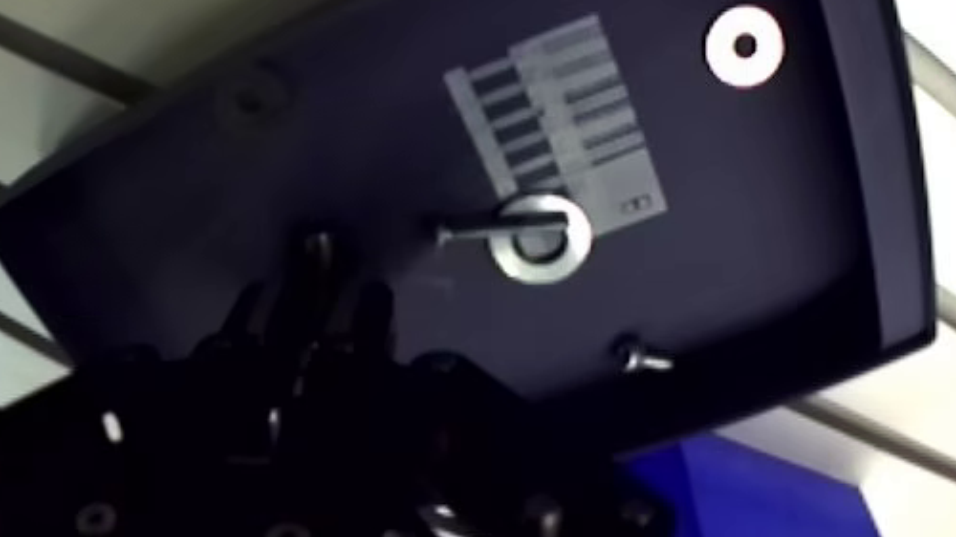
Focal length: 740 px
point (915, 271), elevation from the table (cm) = 3
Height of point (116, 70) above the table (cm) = 0
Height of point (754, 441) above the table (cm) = 0
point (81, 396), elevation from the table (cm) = 8
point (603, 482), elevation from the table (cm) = 9
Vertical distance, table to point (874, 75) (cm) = 3
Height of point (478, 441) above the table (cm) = 8
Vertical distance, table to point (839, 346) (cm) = 2
